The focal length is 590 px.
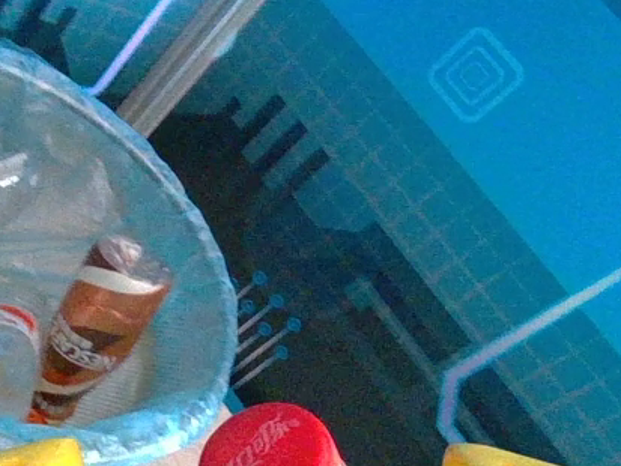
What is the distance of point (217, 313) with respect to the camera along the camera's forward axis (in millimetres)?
365

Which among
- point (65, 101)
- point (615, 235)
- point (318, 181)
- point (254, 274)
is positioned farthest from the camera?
point (254, 274)

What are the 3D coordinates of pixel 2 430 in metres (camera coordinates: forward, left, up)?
(0.203, 0.114, -0.073)

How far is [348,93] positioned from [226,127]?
16.4 cm

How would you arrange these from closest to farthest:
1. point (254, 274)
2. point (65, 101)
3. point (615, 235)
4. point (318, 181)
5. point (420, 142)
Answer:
point (65, 101) < point (615, 235) < point (420, 142) < point (318, 181) < point (254, 274)

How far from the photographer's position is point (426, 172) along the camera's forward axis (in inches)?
25.91

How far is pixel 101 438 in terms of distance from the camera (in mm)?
232

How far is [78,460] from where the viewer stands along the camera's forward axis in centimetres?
8.6

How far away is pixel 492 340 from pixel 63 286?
45.5 centimetres

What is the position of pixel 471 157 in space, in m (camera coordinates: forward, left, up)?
(0.639, -0.167, 0.079)

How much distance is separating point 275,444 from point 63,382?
1.011 ft

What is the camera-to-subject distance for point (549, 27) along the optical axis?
1.957ft

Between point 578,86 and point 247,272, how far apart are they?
1.387 ft

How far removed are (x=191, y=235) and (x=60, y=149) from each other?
10.9 cm

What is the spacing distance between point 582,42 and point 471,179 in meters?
0.16

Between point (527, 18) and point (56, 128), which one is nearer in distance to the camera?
point (56, 128)

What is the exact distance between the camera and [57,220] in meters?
0.40

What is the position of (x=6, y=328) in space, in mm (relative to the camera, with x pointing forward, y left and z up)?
(312, 171, -54)

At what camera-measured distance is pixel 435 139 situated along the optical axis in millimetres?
651

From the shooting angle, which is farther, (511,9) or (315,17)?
(315,17)

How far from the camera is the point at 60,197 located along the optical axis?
0.40 metres

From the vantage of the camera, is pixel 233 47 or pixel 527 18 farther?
pixel 233 47

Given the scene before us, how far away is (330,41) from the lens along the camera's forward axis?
2.235ft
